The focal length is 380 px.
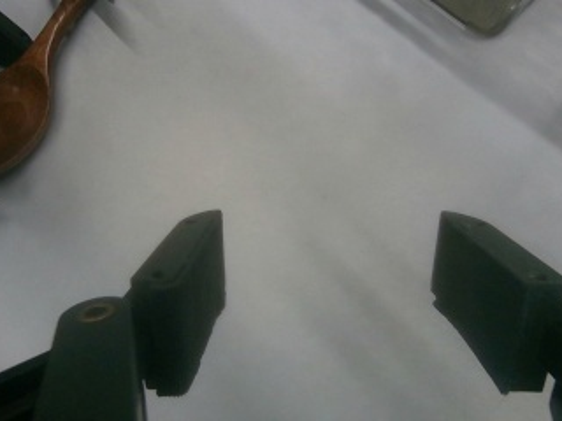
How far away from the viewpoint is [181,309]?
6.8cm

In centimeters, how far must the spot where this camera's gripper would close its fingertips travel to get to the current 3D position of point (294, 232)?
5.6

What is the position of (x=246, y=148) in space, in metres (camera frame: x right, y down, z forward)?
(-0.016, -0.029, 0.179)

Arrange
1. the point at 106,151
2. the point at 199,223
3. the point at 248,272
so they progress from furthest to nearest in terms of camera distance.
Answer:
1. the point at 106,151
2. the point at 248,272
3. the point at 199,223

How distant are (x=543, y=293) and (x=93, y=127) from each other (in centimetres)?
19.4

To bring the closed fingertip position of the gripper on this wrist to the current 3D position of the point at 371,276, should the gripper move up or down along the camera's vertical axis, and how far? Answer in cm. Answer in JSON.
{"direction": "down", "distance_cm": 2.1}

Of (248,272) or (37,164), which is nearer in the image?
(248,272)

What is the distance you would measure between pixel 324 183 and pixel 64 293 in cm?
12.5

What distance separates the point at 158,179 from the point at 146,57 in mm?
68

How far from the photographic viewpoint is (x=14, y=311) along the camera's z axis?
171 mm

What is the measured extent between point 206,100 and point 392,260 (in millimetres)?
115

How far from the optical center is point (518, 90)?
17.3 cm

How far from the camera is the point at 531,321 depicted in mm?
66

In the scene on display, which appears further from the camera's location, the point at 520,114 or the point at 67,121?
the point at 67,121

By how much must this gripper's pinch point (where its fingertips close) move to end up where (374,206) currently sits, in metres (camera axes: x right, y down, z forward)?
(0.028, -0.009, 0.055)

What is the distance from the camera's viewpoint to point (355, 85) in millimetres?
182

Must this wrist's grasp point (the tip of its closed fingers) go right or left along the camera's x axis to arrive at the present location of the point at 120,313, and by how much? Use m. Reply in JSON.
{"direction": "left", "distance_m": 0.040}

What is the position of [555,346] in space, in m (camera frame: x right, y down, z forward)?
(0.048, 0.024, 0.064)

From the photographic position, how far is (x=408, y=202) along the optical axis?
165 mm

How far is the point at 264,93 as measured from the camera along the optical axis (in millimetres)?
185

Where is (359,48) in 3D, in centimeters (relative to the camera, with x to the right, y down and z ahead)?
(3.9, -8.0, 18.6)

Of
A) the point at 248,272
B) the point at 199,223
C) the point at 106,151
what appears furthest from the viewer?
the point at 106,151

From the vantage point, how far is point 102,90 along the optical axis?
7.68 inches

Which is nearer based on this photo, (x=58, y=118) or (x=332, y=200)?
(x=332, y=200)

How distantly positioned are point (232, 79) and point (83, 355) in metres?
0.159

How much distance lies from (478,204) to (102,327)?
6.05 inches

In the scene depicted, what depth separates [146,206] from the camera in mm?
177
